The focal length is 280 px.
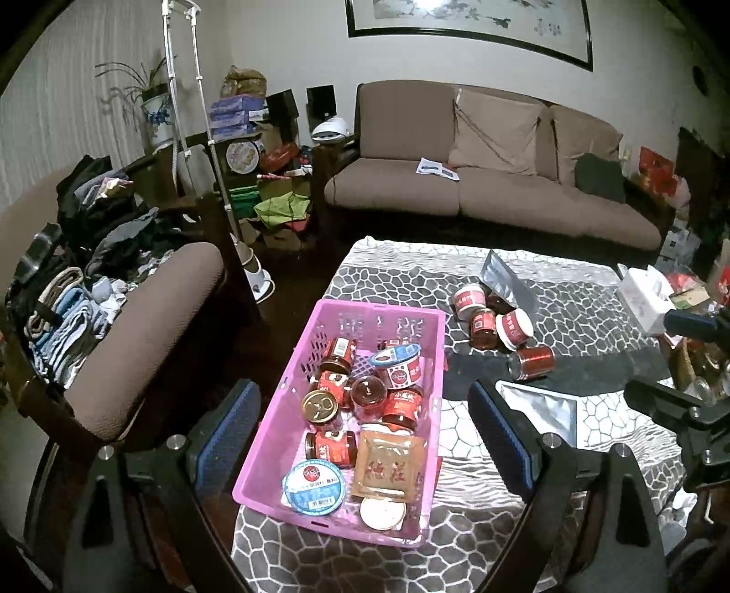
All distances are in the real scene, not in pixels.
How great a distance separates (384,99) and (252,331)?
149.8cm

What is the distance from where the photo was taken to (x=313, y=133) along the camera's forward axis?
1.15 meters

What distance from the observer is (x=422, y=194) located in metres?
1.14

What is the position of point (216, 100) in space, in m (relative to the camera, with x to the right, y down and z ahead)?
(-1.019, -1.424, 1.364)

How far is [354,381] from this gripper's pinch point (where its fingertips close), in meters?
0.28

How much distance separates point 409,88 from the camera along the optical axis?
129.7cm

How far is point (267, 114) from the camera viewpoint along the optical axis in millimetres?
1441

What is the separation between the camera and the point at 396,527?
23.4cm

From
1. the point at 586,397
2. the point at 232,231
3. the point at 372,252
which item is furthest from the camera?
the point at 232,231

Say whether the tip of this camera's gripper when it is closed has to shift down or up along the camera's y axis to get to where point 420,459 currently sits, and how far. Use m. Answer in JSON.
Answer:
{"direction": "down", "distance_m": 0.134}

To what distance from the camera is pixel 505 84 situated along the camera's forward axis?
1.22m

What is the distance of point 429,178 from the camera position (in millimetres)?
1197

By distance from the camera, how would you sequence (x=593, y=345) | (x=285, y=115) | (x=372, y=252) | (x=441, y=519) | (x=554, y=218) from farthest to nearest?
(x=285, y=115) > (x=554, y=218) > (x=372, y=252) > (x=593, y=345) > (x=441, y=519)

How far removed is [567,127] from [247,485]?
2.06 meters

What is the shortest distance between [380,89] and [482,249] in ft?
4.42

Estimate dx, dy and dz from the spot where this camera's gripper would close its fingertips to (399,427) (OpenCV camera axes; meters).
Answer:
(0.043, 0.111, 0.186)

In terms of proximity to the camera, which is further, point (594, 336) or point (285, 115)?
point (285, 115)

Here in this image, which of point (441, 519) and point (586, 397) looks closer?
point (441, 519)

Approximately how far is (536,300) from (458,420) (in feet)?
1.17

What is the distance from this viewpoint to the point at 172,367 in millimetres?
667

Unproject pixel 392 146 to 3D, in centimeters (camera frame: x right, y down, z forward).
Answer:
(16.9, -95.1, 149.2)

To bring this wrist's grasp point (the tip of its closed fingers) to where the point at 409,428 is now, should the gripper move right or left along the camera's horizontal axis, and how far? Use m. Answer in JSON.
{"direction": "right", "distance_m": 0.059}

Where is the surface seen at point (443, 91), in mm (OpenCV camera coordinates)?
(459, -1246, 1245)

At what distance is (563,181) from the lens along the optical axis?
4.161ft

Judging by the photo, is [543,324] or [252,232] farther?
[252,232]

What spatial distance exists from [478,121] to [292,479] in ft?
5.63

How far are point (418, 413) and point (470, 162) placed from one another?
1465mm
